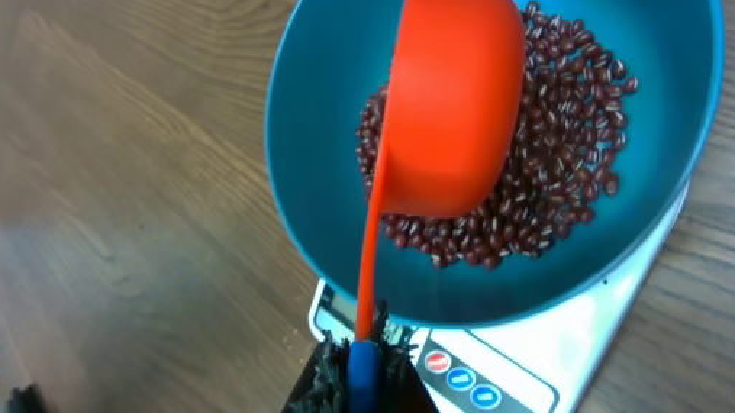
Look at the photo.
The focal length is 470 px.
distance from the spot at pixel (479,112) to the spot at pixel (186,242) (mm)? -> approx. 345 millimetres
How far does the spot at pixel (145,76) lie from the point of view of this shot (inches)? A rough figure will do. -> approx. 19 inches
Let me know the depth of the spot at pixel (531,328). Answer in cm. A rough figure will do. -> approx. 21 centimetres
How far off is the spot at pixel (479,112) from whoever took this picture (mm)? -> approx. 117 millimetres
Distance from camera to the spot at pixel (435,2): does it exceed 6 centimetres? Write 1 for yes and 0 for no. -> 1
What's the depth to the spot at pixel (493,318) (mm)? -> approx. 146 millimetres
